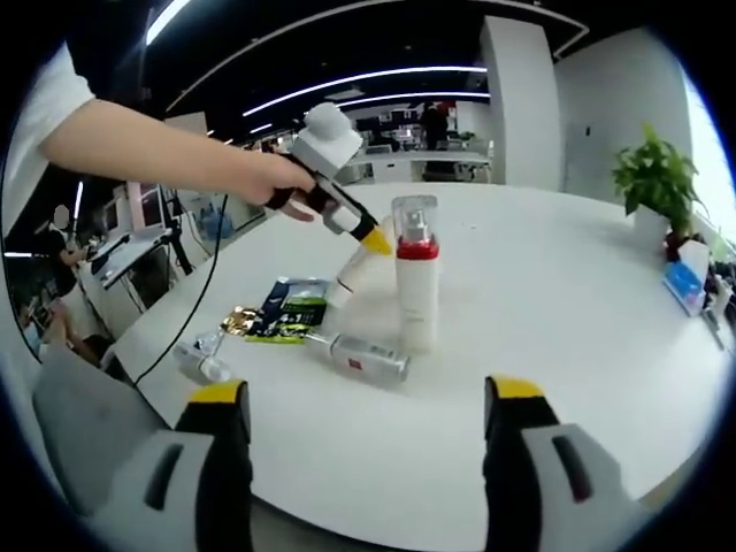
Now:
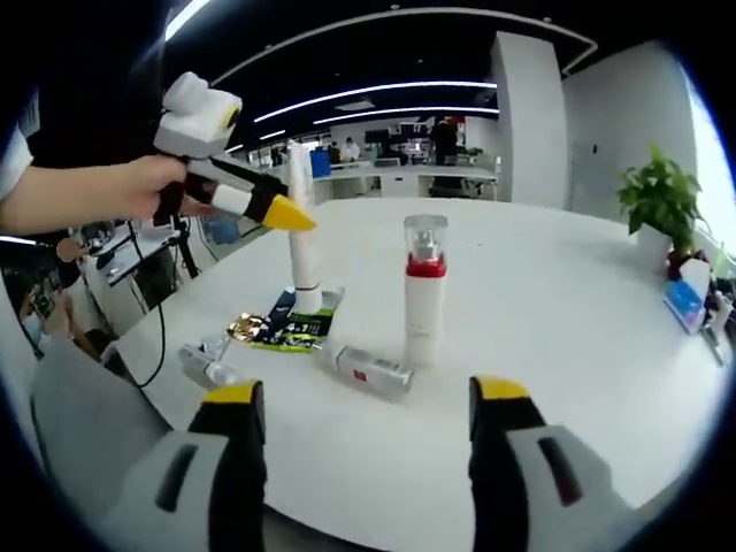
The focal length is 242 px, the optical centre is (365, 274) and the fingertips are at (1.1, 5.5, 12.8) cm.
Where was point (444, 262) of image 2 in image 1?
[436, 243]
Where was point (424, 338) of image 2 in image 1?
[419, 323]
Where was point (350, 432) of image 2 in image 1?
[345, 423]
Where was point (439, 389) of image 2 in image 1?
[437, 375]
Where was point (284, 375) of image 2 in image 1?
[278, 367]
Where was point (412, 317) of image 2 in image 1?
[405, 302]
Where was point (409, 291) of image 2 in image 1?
[401, 274]
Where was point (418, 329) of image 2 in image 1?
[412, 314]
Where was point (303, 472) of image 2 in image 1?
[297, 465]
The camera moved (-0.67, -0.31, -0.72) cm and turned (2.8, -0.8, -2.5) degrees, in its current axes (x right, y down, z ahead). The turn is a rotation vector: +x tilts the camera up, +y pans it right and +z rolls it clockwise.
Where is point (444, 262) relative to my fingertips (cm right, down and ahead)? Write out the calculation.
Same point in image 1: (436, 243)
Lens distortion: small
With the camera's turn undone = (436, 243) rotated by (-2.8, 0.8, 2.5) degrees = (440, 258)
Parallax in x = 440 − 444 = -4 px, too small to triangulate
Depth ≈ 20.9 cm
Right of the camera ≈ 7.1 cm
Down from the camera ≈ -1.1 cm
Offset = (right, down, depth) − fingertips = (7.1, -1.1, 20.9) − (1.1, 5.5, 12.8) = (6.0, -6.6, 8.1) cm
Between the fingers? no
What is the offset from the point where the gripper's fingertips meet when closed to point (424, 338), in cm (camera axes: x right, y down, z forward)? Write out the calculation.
Same point in image 1: (419, 323)
Lens distortion: small
With the camera's turn undone = (419, 323) rotated by (-2.8, 0.8, 2.5) degrees = (421, 338)
Parallax in x = 421 − 424 = -3 px, too small to triangulate
Depth ≈ 24.1 cm
Right of the camera ≈ 6.2 cm
Down from the camera ≈ 6.7 cm
Offset = (right, down, depth) − fingertips = (6.2, 6.7, 24.1) − (1.1, 5.5, 12.8) = (5.1, 1.2, 11.3) cm
Between the fingers? no
